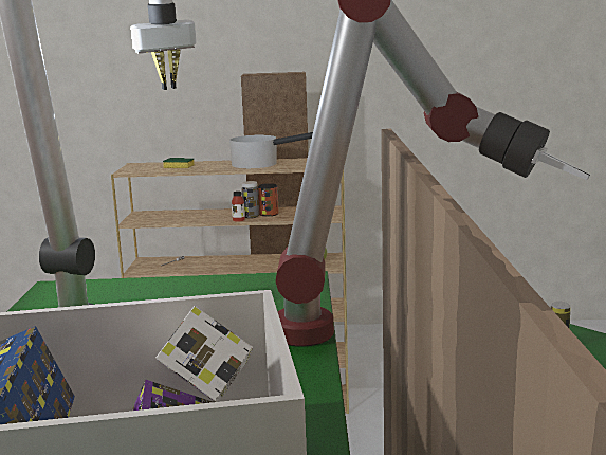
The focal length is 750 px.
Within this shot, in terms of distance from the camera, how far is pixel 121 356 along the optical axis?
3.162 ft

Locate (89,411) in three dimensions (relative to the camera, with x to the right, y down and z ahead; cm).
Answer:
(-27.6, 23.7, 97.7)

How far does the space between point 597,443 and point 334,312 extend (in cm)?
242.3

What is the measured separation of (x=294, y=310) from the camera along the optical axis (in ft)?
4.00

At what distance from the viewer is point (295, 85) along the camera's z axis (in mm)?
2945

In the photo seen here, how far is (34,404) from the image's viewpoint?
77.1 centimetres

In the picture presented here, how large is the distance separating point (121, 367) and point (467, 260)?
0.48m

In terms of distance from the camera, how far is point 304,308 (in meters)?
1.22

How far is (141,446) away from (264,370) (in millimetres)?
330

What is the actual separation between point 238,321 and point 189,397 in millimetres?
119

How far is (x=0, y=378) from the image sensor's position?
0.75 meters

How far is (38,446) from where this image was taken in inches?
26.33

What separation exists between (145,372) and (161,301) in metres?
0.10

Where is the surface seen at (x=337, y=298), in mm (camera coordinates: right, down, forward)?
(138, 283, 2981)

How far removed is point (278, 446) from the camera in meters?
0.70

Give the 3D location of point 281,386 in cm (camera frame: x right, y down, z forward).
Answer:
(-2.2, 16.9, 79.8)

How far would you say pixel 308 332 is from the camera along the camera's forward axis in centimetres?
120.5
